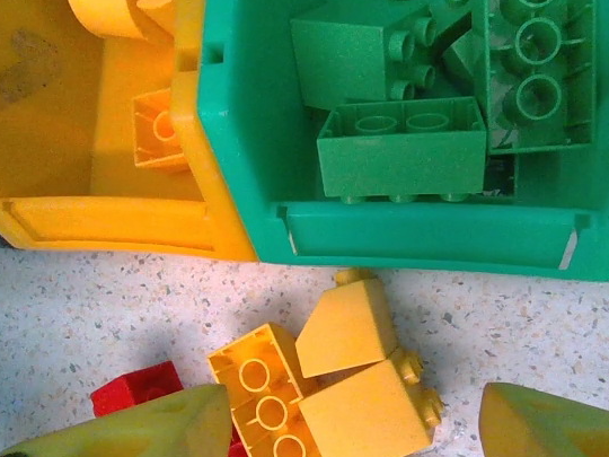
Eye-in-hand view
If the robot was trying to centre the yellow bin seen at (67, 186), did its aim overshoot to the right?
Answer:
Yes
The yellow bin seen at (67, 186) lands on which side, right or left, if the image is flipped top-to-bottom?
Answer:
Left
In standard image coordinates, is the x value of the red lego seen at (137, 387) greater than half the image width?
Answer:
No
